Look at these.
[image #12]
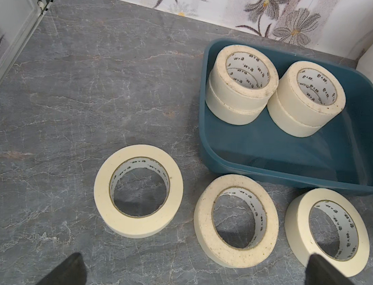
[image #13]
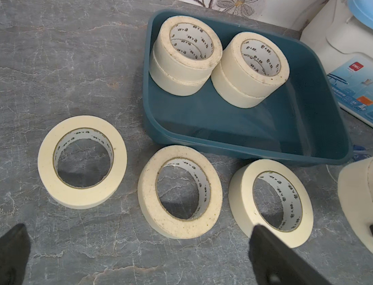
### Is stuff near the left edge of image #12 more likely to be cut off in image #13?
Yes.

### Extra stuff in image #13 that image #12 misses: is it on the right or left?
Right.

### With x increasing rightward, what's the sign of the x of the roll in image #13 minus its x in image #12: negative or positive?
Negative.

